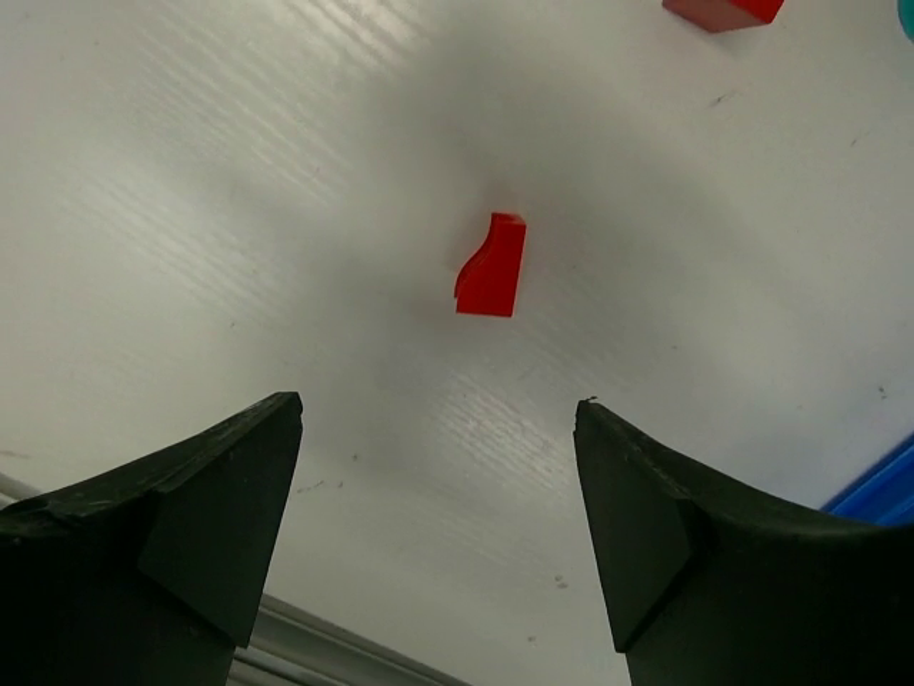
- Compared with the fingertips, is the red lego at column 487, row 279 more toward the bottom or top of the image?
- top
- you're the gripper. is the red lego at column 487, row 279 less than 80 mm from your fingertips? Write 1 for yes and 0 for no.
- 1
